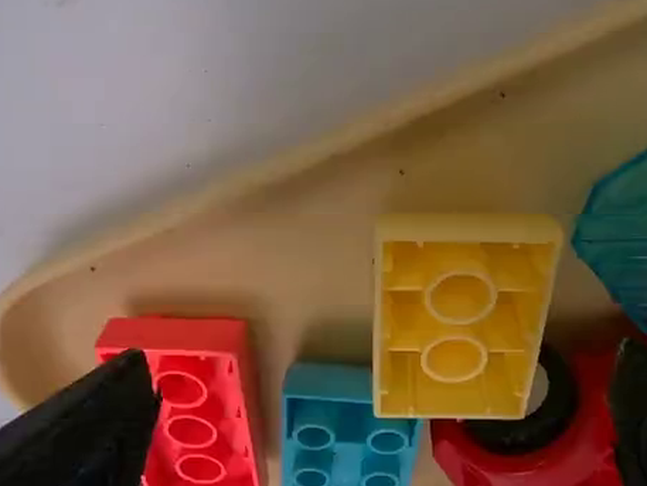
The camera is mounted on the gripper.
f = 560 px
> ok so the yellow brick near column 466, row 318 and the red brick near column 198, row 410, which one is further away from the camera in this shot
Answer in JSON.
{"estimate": "red brick"}
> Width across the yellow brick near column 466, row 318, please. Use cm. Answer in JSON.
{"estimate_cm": 3}
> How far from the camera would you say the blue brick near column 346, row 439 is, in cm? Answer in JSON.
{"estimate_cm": 13}
